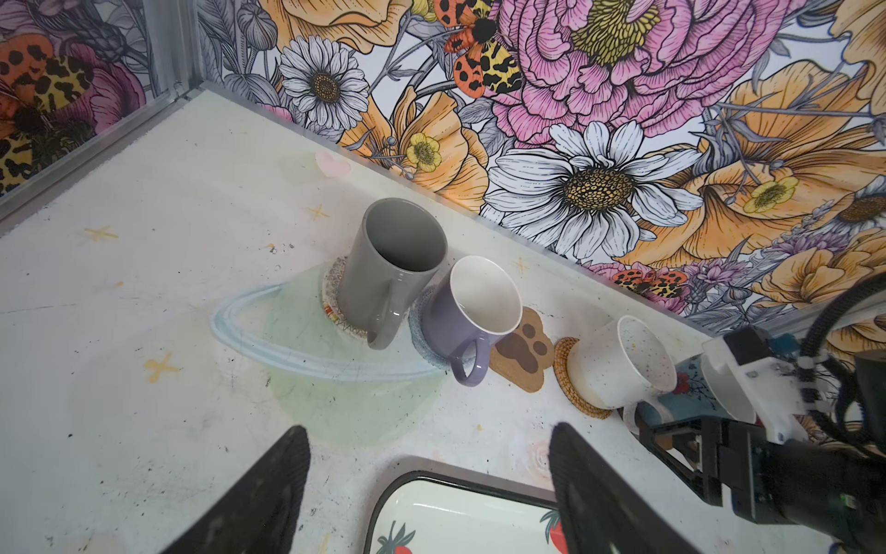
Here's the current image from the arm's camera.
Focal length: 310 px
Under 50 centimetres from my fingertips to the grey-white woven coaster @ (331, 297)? yes
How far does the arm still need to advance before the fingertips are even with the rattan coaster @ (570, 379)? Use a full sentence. To be level with the rattan coaster @ (570, 379), the gripper must still advance 25.4 centimetres.
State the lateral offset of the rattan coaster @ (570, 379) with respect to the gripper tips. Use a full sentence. With respect to the gripper tips, the lateral displacement of the rattan coaster @ (570, 379) is 19.5 centimetres right.
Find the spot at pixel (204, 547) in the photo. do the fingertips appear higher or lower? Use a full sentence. The fingertips are higher in the photo.
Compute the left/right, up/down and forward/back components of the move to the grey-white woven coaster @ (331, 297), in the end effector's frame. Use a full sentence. Using the gripper's own axes, the move from the fingertips to the grey-white woven coaster @ (331, 297) is 10.6 centimetres left, 9.1 centimetres down and 22.9 centimetres forward.
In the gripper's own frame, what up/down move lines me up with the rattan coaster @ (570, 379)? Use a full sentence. The up/down move of the end effector in its own frame that lines it up with the rattan coaster @ (570, 379) is 23.2 centimetres down.
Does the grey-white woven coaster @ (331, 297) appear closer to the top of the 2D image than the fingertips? Yes.
